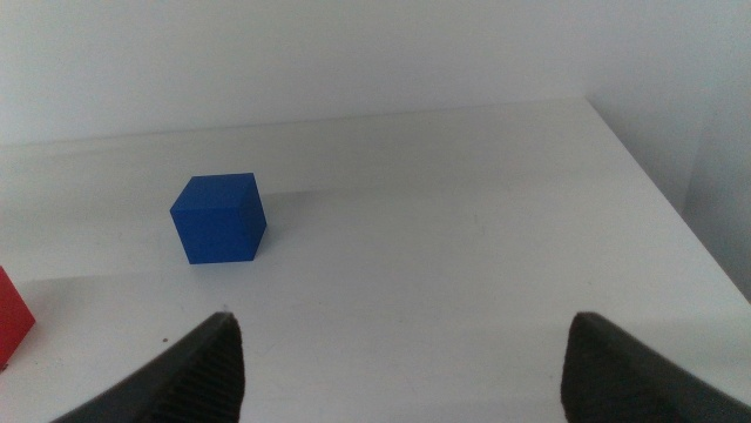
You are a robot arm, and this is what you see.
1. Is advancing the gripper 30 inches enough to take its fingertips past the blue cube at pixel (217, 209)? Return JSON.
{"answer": true}
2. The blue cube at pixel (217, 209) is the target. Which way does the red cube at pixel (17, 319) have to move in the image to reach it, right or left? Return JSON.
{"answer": "right"}
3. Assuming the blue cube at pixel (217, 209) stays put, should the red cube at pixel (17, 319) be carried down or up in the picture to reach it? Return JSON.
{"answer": "up"}
